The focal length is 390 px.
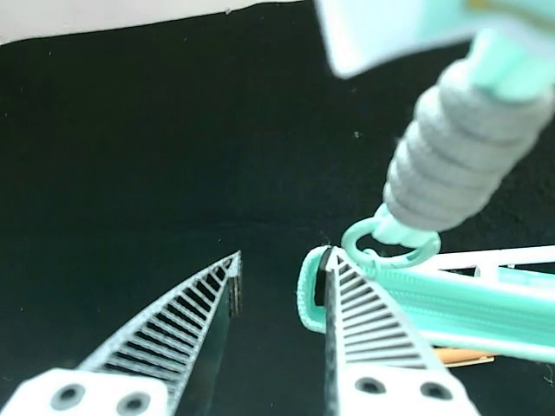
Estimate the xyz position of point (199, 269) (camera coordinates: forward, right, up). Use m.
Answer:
(0.354, -0.071, -0.054)

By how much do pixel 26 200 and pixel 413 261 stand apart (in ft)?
1.42

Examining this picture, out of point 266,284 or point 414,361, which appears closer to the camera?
point 414,361

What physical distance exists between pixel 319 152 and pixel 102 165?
0.24 metres

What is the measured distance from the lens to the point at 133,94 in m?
0.46

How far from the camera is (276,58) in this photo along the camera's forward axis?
43.5cm

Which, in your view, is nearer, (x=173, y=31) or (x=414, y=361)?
(x=414, y=361)

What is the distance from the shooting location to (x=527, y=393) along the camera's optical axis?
10.56 inches

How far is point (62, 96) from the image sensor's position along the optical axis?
48.7 centimetres

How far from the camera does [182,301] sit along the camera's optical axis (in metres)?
0.11

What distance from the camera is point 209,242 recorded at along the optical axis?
1.190ft

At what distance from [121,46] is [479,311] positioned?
1.654 feet

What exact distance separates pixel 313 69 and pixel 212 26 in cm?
15.3

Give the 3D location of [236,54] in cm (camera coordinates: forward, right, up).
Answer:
(45.3, -4.8, 18.0)

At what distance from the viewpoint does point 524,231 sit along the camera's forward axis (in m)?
0.31

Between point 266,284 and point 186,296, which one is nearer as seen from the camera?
point 186,296

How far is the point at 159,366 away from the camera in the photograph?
0.09 meters
